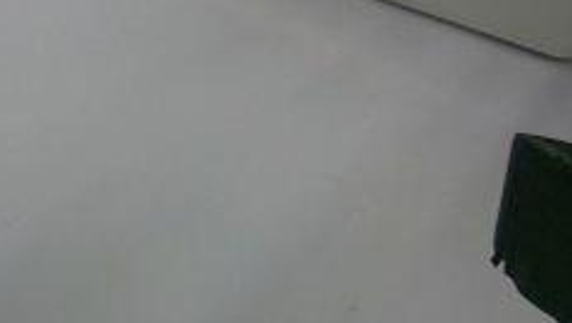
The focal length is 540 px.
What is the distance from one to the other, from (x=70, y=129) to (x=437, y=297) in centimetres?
18.9

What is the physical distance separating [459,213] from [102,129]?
17.8cm

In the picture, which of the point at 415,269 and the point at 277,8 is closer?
the point at 415,269

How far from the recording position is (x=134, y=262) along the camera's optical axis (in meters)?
0.219

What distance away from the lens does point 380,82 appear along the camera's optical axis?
0.326 meters

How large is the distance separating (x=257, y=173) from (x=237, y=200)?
0.80 inches

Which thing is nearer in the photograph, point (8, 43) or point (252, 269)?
point (252, 269)

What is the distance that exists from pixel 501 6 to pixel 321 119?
0.141 meters

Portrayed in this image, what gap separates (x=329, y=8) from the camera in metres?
0.383

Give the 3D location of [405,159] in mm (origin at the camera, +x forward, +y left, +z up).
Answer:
(282, -58, 2)

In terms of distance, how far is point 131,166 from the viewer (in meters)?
0.257

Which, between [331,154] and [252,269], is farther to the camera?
[331,154]

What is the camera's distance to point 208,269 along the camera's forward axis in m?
0.222

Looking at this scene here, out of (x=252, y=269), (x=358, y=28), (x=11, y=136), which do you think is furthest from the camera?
(x=358, y=28)

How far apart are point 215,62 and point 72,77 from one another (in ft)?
0.286

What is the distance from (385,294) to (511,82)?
17.6 cm

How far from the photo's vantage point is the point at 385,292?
0.744 feet

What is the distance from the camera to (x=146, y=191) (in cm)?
24.6

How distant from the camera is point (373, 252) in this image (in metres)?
0.239

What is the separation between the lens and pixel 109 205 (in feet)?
0.782

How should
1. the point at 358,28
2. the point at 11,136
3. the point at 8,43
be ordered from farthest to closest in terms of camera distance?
1. the point at 358,28
2. the point at 8,43
3. the point at 11,136

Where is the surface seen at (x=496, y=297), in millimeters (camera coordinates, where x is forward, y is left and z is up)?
(232, -81, -53)

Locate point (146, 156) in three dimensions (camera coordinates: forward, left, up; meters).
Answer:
(0.262, 0.070, 0.002)
